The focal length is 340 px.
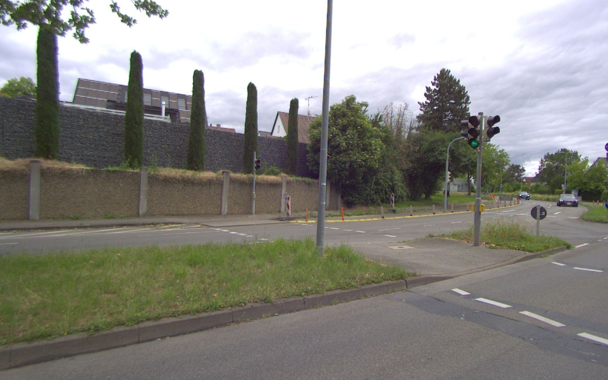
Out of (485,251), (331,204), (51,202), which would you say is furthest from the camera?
(331,204)

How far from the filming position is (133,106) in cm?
1735

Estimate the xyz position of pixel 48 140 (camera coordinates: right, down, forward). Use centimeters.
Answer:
(-1150, -216, 1548)

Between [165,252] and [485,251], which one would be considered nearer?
[165,252]

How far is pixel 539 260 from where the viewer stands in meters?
7.59

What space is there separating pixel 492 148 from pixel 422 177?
38.8m

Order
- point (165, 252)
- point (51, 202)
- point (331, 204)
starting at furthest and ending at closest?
point (331, 204) > point (51, 202) > point (165, 252)

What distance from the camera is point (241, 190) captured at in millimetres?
19395

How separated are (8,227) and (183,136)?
1001 centimetres

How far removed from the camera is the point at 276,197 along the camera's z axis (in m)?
21.2

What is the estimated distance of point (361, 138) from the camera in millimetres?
24203

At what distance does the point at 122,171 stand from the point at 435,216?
16728 mm

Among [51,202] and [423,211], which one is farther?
[423,211]

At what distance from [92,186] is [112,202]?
3.39 feet

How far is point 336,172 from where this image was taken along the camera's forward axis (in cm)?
2475

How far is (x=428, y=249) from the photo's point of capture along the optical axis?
8.33 metres

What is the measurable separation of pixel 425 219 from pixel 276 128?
38.7m

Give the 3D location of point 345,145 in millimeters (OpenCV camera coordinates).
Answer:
(2861, -2893, 23199)

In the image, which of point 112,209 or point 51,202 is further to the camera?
point 112,209

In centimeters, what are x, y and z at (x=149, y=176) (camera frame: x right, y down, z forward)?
(-739, -61, 1637)

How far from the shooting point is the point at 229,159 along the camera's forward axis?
22.5 meters

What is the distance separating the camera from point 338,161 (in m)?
23.1

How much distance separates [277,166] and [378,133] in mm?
7712
